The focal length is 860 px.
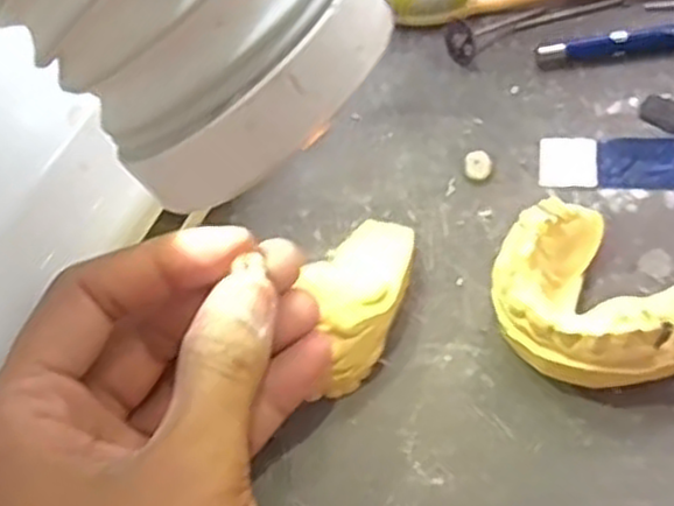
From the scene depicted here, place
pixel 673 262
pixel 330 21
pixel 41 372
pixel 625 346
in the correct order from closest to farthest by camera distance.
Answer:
pixel 330 21, pixel 41 372, pixel 625 346, pixel 673 262

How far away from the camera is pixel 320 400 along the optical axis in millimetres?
258

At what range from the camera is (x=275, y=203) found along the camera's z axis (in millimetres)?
305

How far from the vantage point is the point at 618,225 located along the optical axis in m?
0.291

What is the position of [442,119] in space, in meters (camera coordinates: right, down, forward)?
(0.039, -0.049, 0.324)

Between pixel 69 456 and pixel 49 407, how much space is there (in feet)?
0.044

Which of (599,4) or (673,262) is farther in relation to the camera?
(599,4)

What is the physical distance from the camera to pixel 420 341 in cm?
26.9

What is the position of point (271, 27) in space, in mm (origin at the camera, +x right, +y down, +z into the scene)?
(-12, -40, 156)

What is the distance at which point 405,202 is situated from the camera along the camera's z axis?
0.303m

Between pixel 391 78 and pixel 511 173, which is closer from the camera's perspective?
pixel 511 173

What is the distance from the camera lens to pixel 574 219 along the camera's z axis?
0.884 feet

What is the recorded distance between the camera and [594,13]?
13.94 inches

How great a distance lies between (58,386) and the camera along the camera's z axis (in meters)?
0.198

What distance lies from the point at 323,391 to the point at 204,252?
0.223 feet

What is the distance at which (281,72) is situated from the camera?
155mm

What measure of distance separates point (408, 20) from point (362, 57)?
19.9 centimetres

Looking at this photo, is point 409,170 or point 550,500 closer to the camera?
point 550,500

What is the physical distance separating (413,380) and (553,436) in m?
0.044

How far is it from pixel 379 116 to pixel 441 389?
0.116 meters

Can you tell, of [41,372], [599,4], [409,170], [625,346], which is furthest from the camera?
[599,4]

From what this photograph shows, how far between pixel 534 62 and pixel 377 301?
5.53 inches

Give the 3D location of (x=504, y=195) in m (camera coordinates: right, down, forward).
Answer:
(0.058, -0.020, 0.301)
